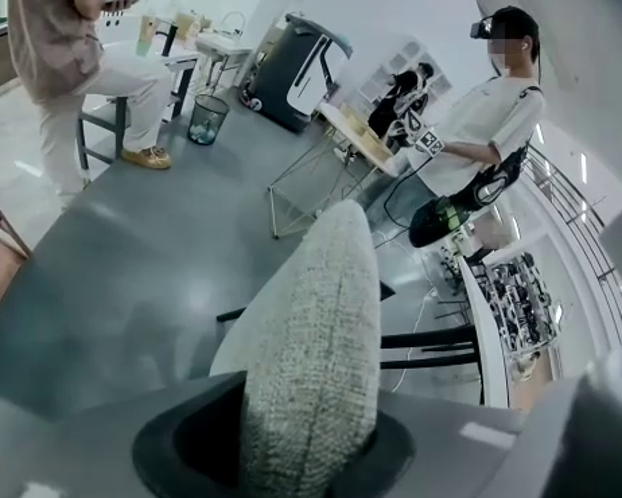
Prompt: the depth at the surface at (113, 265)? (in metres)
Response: 0.555 m

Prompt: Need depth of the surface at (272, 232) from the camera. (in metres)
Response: 1.195 m

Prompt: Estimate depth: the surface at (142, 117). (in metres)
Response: 0.644 m

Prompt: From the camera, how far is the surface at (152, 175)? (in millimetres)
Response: 853 mm

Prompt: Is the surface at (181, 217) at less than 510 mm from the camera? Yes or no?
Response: no

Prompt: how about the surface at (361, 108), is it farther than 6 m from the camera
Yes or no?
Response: no

